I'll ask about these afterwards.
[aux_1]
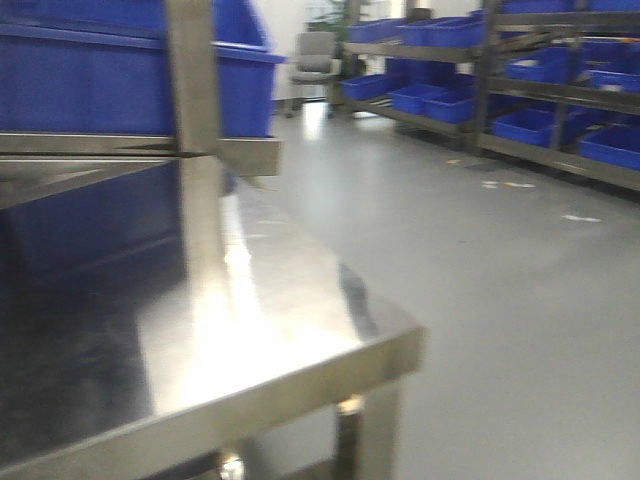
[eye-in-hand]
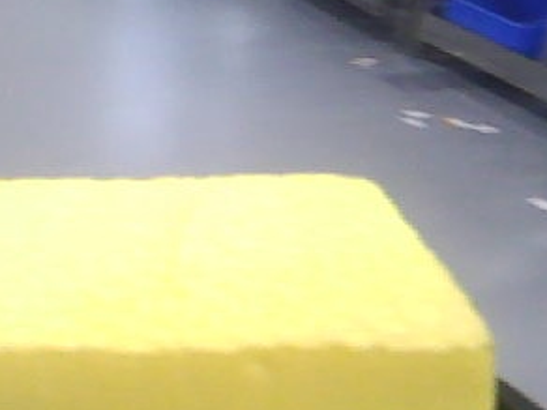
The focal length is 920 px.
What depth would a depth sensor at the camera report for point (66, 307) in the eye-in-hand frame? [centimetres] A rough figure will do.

about 8cm

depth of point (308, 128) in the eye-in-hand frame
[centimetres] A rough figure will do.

about 276cm

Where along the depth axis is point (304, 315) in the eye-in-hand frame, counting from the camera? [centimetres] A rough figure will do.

about 8cm

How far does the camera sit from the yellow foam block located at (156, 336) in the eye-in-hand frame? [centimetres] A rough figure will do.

about 7cm

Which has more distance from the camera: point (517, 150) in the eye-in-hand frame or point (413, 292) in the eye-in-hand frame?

point (517, 150) in the eye-in-hand frame

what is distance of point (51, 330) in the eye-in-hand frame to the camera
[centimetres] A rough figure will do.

about 7cm

